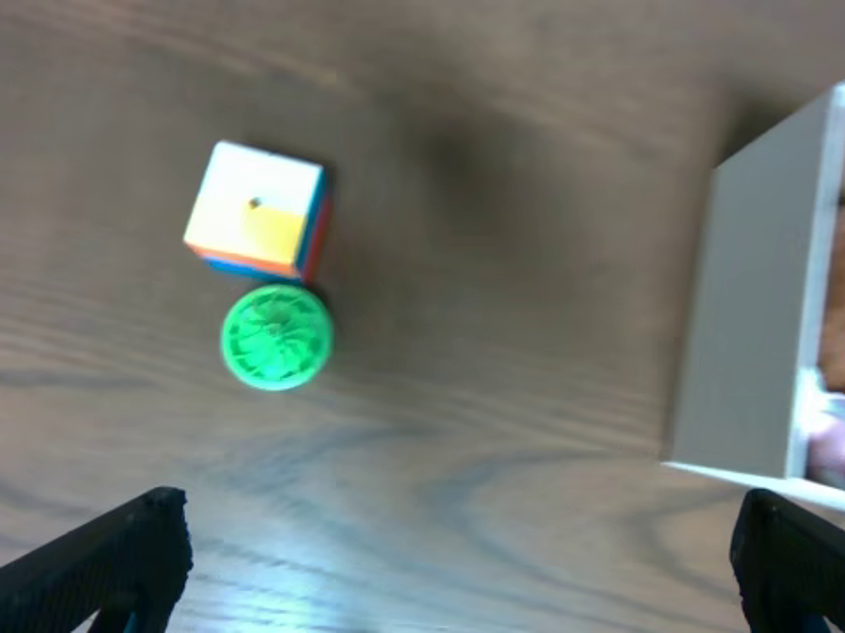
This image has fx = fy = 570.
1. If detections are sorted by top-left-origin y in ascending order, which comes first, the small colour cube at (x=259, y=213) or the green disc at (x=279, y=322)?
The small colour cube.
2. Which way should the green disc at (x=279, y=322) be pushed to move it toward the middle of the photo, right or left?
Right.
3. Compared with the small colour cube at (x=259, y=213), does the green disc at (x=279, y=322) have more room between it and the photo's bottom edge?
No.
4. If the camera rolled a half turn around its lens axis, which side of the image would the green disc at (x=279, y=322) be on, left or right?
Right.
